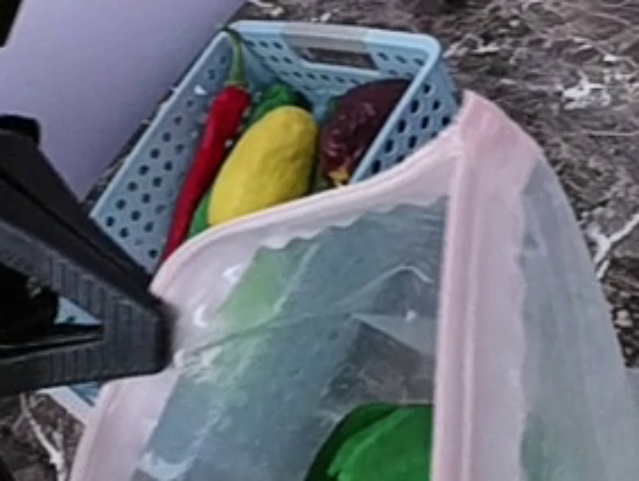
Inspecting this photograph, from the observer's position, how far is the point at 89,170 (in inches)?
29.85

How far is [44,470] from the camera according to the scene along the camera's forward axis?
0.562 meters

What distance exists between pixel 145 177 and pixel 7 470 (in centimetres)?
26.6

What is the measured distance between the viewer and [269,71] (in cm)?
59.0

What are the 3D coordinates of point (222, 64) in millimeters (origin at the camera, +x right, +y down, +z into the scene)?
(-75, -134, 580)

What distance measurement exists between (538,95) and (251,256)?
377 mm

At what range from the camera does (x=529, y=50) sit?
52.3 centimetres

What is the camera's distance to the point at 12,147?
195 mm

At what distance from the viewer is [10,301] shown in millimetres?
200

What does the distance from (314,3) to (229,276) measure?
0.566 meters

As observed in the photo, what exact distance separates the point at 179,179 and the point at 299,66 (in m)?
0.122

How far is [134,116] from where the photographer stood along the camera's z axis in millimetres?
775

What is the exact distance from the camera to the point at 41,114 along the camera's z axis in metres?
0.706

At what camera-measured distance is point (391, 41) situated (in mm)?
469

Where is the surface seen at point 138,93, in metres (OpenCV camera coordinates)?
(-0.185, -0.151, 0.770)

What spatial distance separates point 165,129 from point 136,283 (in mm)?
412

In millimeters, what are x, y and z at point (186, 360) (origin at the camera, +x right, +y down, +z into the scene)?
(-32, 28, 181)

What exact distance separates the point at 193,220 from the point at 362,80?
0.519ft
